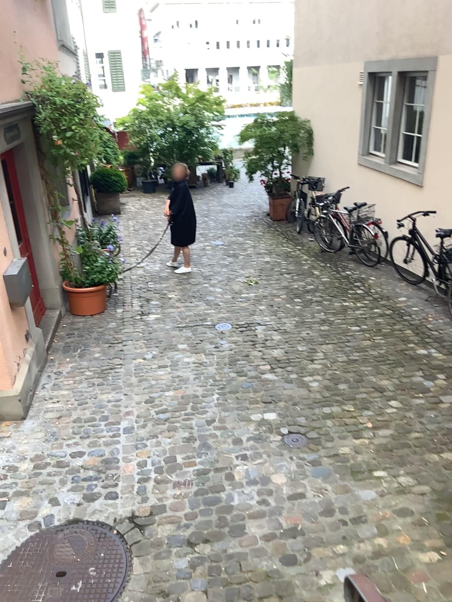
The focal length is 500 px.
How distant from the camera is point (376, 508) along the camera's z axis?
2961 mm

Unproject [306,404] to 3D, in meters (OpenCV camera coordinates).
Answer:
(0.65, 0.88, 4.03)

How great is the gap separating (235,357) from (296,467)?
5.40ft

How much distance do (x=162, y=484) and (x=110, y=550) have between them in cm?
54

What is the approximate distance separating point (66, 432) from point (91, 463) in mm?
433

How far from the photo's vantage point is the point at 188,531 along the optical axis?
2875 millimetres

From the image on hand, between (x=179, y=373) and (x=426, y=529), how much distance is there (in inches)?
94.5

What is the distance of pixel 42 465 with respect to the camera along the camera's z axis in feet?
11.2

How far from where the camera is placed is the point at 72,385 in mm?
4379

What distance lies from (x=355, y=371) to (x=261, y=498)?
1804 mm

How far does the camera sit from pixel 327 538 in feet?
9.06

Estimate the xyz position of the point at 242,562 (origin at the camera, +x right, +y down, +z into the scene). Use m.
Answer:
(0.09, 1.42, 2.66)

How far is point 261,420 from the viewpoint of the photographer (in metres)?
3.83

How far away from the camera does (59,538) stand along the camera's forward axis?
9.41 ft

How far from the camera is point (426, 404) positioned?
13.0 ft

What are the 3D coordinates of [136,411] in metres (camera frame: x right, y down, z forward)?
(-0.70, 0.93, 4.00)

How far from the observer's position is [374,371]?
14.7 feet
